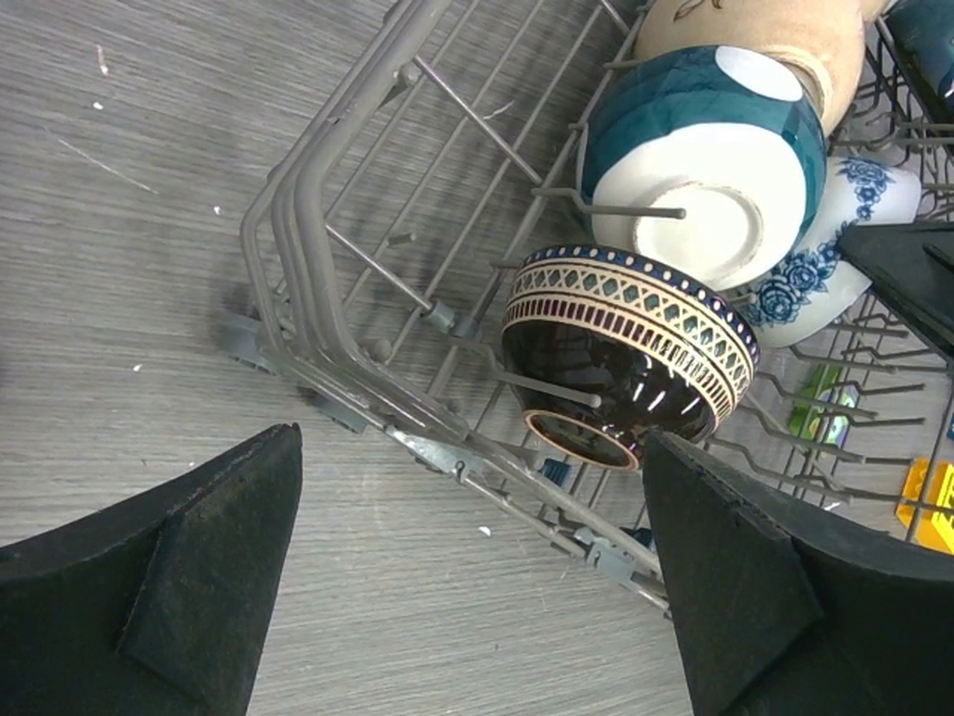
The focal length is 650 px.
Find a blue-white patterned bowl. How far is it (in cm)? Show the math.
Location: (813, 287)
Edges: (767, 346), (886, 168)
Size in the image = √((886 − 767)² + (346 − 168)²) = 214 px
Real size ≈ 10.0 cm
Distance = focal length × real size ÷ size in the image = 650 × 10.0 ÷ 214 = 30.4 cm
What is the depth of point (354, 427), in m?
0.30
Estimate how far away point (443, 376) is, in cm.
29.3
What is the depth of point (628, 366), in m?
0.24
